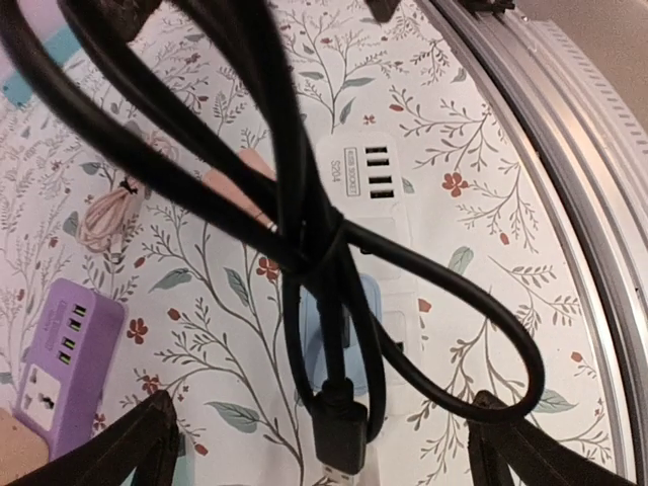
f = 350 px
- If a card slides sideways across the lens and the USB plug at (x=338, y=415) is still visible after the purple power strip is hidden, which side did the card come from, left or right? Format: JSON
- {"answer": "left"}
- If the camera fired its flash, would the USB plug catch more of that light than the purple power strip? Format: JSON
- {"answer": "yes"}
- Viewed from the camera, which direction does the USB plug move if it trades places with the purple power strip: right or left? Format: JSON
- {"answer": "left"}
- Someone ordered these by distance from the lens, farthest first: the USB plug, then the purple power strip. Is that correct or wrong? Format: JSON
- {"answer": "wrong"}
